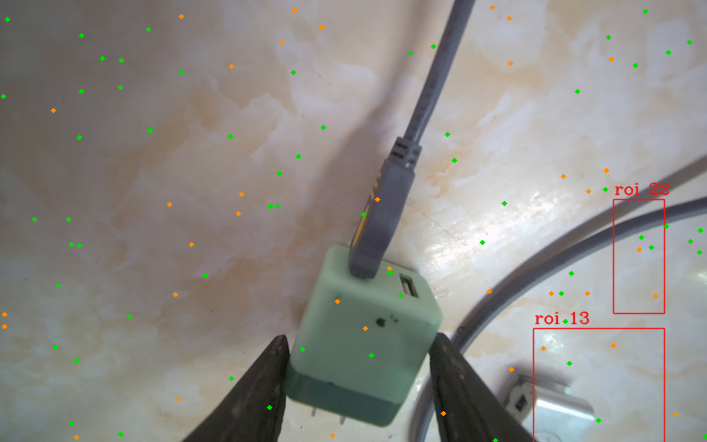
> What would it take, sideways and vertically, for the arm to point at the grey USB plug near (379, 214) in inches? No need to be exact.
0 to the right, 2 up
